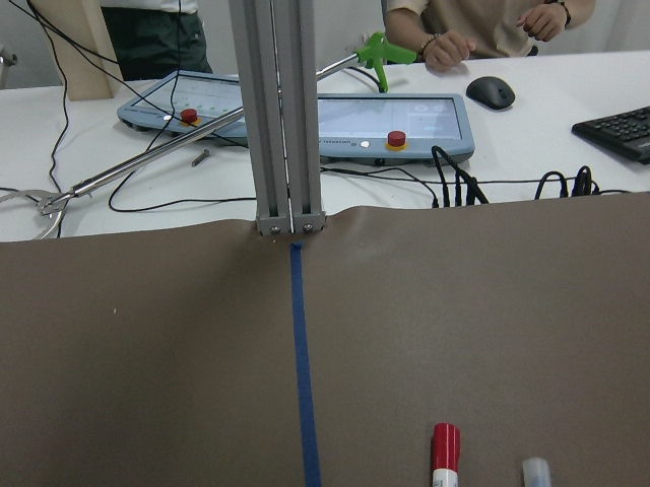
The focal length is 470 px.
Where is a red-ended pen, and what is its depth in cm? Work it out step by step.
Position in the image: (445, 443)
Endpoints: (432, 455), (459, 455)
Span in pixels = 459 - 432 = 27 px
Real span ~ 1.7 cm
Depth = focal length * real span / span in pixels = 470 * 1.7 / 27 = 29.6 cm
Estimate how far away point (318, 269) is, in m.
0.444
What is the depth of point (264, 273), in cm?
44.1
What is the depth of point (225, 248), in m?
0.469
